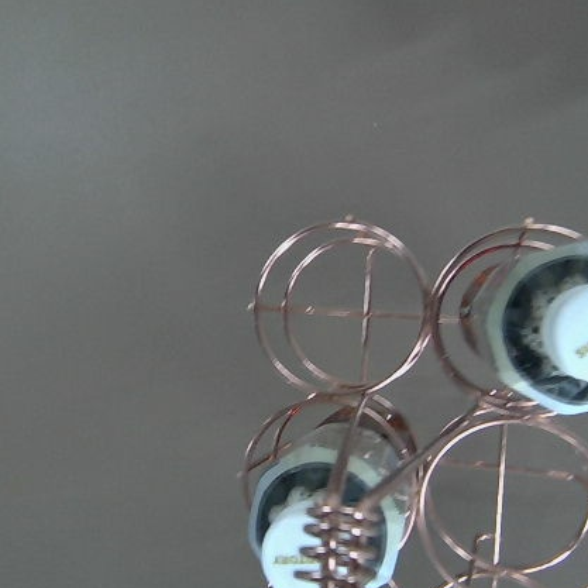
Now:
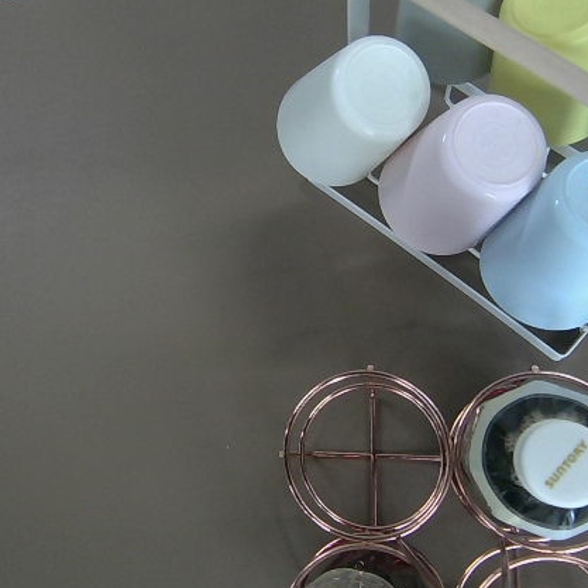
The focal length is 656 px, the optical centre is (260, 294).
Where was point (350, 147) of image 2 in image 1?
out of view
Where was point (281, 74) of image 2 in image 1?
out of view
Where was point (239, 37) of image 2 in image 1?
out of view
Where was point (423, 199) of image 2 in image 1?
out of view
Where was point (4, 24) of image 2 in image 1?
out of view
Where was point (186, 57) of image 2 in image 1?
out of view
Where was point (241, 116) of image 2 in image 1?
out of view
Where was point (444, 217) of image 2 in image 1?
out of view
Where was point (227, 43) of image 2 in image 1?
out of view
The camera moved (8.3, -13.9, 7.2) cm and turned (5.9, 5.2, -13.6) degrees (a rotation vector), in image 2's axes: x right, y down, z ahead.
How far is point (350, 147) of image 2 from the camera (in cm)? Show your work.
In image 1: out of view, so can't triangulate
Estimated depth ≈ 38.2 cm
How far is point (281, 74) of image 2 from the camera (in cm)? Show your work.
In image 1: out of view, so can't triangulate
Estimated depth ≈ 54.0 cm
